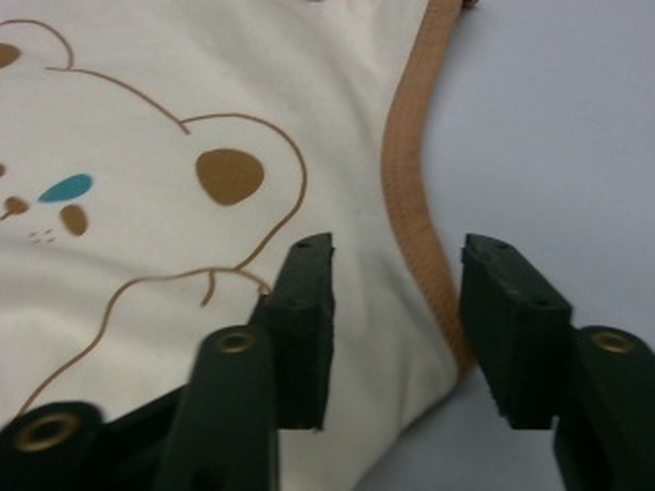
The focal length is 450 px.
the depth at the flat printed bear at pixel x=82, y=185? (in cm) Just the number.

15.0

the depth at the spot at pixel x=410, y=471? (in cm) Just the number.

10.4

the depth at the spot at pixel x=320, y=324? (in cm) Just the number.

7.3

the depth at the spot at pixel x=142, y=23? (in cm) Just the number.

18.4

